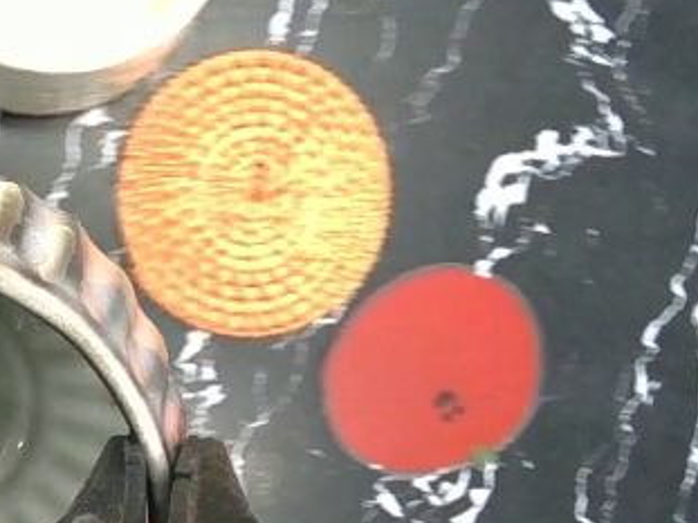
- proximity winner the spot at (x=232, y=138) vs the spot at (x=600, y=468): The spot at (x=232, y=138).
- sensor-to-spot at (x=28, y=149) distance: 32 cm.
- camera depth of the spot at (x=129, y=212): 33 cm.
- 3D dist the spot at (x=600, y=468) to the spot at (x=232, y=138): 20 cm.
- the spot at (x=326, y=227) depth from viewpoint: 35 cm.
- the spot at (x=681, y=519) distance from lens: 42 cm.
